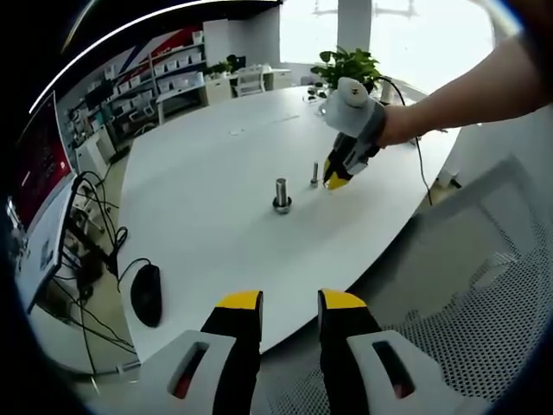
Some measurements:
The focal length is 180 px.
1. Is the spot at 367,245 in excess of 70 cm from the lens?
no
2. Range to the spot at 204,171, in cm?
44.9
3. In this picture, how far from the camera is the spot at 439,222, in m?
0.262
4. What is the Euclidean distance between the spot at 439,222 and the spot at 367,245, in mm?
166
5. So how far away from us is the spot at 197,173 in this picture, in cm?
44.6
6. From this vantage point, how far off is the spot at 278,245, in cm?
29.8
